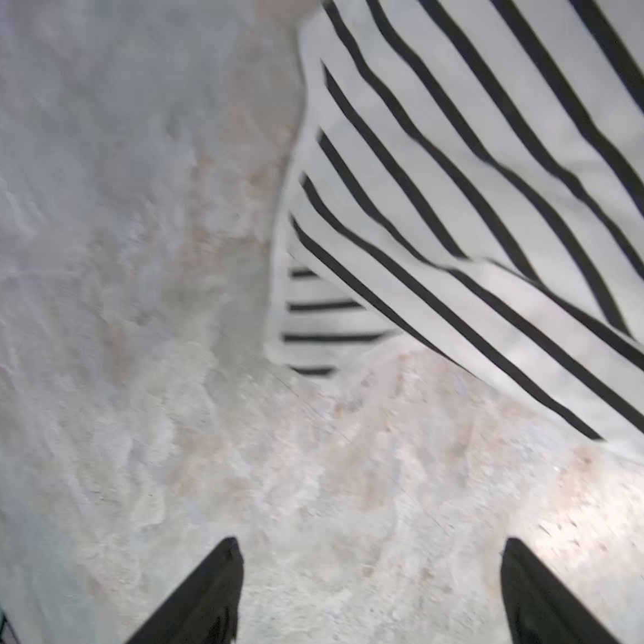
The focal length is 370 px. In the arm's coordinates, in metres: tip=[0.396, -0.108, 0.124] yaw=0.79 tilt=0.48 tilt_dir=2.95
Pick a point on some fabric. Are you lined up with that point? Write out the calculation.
Fabric: at (583, 190)
Spot straight below the gripper: (429, 420)
Gap right in the image ≈ 0.070 m
Gap up in the image ≈ 0.106 m
Image right, in the arm's axes = (cos(yaw), sin(yaw)) = (cos(0.79), sin(0.79)) = (0.704, 0.710)
Image up, in the arm's axes = (-sin(yaw), cos(yaw)) = (-0.710, 0.704)
Move = gap right * image right + gap up * image up = 0.070 * (0.704, 0.710) + 0.106 * (-0.710, 0.704) = (-0.026, 0.124) m
New position = tip + move = (0.396, -0.108) + (-0.026, 0.124) = (0.370, 0.016) m
Distance to move = sqrt((-0.026)^2 + 0.124^2) = 0.127 m
Lined up (within 0.02 m)? 0.127 >= 0.02, so no
